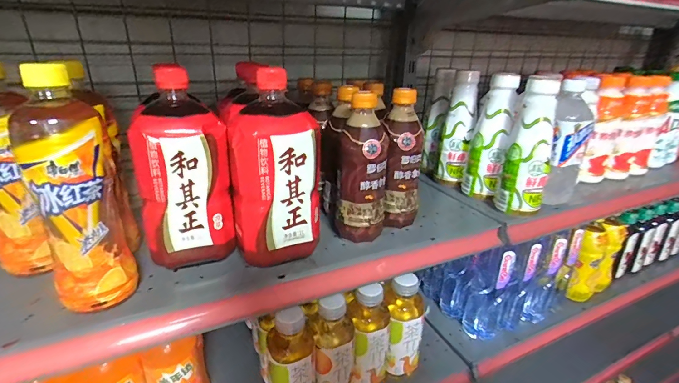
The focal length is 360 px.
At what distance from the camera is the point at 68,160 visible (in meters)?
0.283

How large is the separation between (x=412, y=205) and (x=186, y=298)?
0.999 feet

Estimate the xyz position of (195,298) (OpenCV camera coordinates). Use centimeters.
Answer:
(-15.8, 11.7, 39.5)

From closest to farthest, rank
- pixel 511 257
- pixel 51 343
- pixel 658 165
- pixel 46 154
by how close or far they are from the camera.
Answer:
pixel 46 154
pixel 51 343
pixel 511 257
pixel 658 165

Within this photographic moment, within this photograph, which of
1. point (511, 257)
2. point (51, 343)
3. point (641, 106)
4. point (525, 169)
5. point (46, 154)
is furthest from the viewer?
point (641, 106)

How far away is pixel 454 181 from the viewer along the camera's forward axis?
2.131 feet

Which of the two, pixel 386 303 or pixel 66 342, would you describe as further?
pixel 386 303

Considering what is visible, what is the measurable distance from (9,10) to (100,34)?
9.1 cm

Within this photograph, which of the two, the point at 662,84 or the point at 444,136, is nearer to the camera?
the point at 444,136

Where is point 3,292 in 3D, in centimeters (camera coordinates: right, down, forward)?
(-33.8, 10.1, 35.9)

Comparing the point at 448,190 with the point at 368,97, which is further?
the point at 448,190

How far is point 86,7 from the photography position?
1.500ft

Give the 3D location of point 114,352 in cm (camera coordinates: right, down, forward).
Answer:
(-21.8, 15.6, 34.6)

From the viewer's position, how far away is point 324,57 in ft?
2.126

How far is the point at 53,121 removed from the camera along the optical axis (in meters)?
0.284

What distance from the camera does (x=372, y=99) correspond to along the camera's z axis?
41.3 cm

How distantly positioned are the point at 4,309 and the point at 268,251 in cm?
24.9

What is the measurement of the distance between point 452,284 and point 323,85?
0.501 metres

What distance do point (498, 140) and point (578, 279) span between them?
0.453 m

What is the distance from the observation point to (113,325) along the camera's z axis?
0.351 m

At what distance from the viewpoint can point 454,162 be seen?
0.638 meters

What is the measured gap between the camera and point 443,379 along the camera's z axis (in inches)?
24.71

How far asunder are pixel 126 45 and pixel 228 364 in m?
0.505
